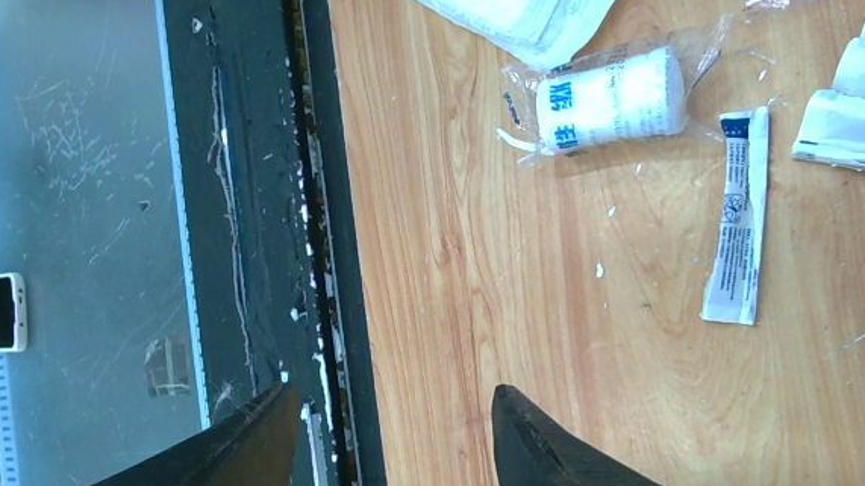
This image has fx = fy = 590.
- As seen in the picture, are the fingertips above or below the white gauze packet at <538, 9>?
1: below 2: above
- 1
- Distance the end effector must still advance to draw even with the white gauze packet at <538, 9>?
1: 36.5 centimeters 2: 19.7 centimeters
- 2
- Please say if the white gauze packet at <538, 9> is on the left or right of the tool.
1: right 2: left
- 1
